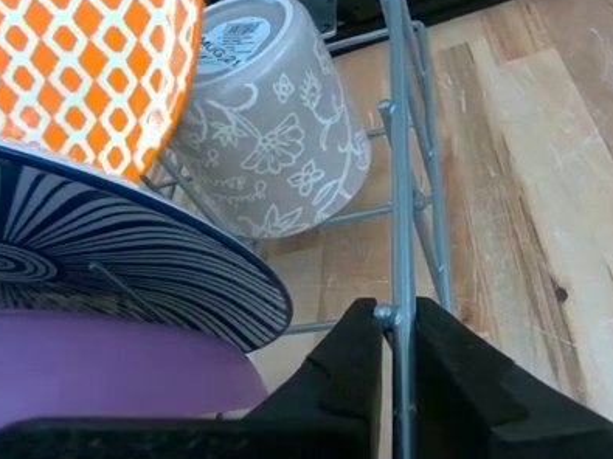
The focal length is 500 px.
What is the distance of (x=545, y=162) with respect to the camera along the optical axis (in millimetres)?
289

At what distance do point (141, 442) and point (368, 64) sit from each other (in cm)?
42.4

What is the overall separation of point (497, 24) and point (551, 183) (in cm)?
17.6

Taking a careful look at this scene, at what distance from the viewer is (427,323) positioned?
8.8 cm

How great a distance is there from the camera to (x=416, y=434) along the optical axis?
0.08 m

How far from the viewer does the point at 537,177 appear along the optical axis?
28.4 centimetres

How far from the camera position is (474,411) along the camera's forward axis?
0.194 feet

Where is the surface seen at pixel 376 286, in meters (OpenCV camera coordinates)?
(0.040, 0.032, 0.282)

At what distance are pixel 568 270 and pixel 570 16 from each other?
0.22 metres

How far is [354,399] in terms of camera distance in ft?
0.20

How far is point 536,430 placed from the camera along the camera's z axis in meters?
0.05

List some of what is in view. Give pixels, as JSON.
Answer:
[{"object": "grey patterned cup", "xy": [264, 123]}]

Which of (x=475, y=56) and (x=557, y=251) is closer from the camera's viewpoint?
(x=557, y=251)

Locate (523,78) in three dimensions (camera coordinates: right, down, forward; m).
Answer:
(0.150, -0.104, 0.339)

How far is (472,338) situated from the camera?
81 millimetres

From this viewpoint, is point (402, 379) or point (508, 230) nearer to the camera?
point (402, 379)

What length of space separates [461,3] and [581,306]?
11.46 inches

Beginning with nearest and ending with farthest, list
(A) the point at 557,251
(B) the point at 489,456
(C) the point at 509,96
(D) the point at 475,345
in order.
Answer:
(B) the point at 489,456, (D) the point at 475,345, (A) the point at 557,251, (C) the point at 509,96
